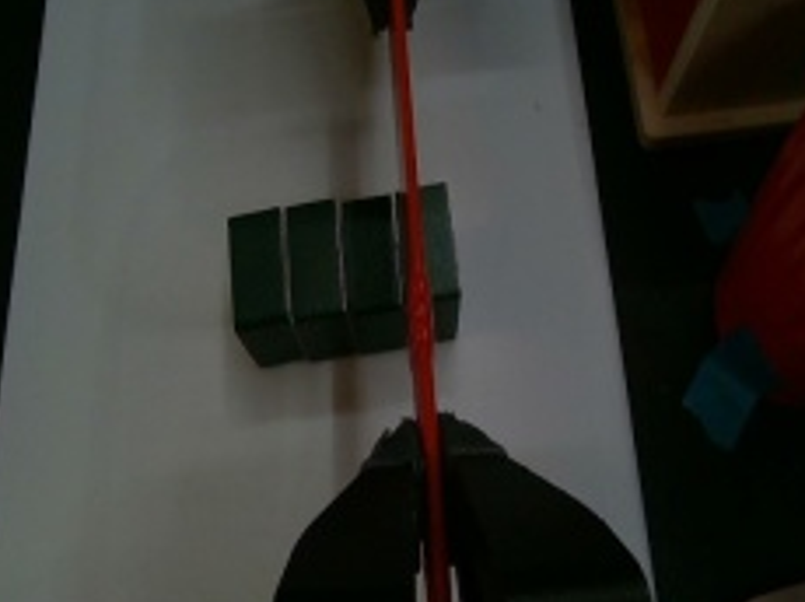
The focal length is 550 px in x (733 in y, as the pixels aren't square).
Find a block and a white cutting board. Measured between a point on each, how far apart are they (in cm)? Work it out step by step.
Block: at (257, 257), depth ~ 21.7 cm
White cutting board: at (152, 488), depth ~ 23.5 cm
Difference in the image plane ~ 8.8 cm
Depth difference = 23.5 - 21.7 = 1.8 cm
Straight-line distance = sqrt(difference in the image plane**2 + depth difference**2) = sqrt(8.8**2 + 1.8**2) = 9.0 cm
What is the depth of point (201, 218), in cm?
26.6
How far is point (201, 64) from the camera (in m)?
0.289
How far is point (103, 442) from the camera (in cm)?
24.0
